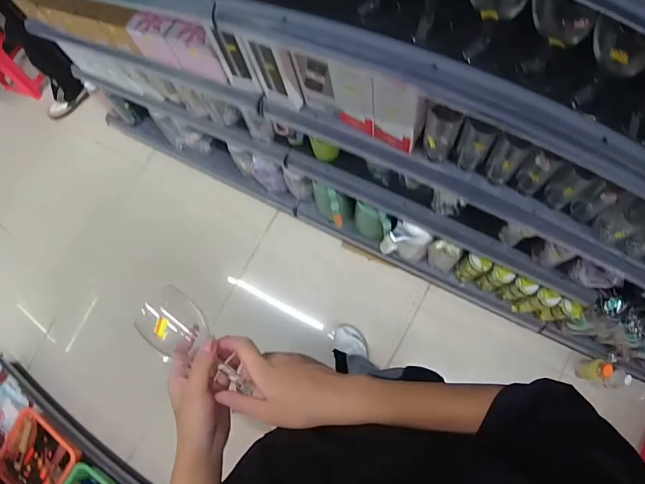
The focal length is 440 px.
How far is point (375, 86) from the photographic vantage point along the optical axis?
0.634 meters

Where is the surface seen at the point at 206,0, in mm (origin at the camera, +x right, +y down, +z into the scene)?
(-161, -351, 555)

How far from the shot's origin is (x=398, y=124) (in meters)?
0.701

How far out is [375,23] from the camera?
0.535 m

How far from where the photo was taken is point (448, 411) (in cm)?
40.1

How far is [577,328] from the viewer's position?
1120 mm

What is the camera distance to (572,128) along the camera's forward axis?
455 mm

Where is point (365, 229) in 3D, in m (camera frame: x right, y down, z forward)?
(0.130, -0.034, 1.318)

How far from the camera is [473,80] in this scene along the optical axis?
47.9cm

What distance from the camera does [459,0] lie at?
47.9 cm

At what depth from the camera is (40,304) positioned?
5.738 ft

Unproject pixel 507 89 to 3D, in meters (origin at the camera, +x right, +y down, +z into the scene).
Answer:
(0.234, -0.171, 0.478)
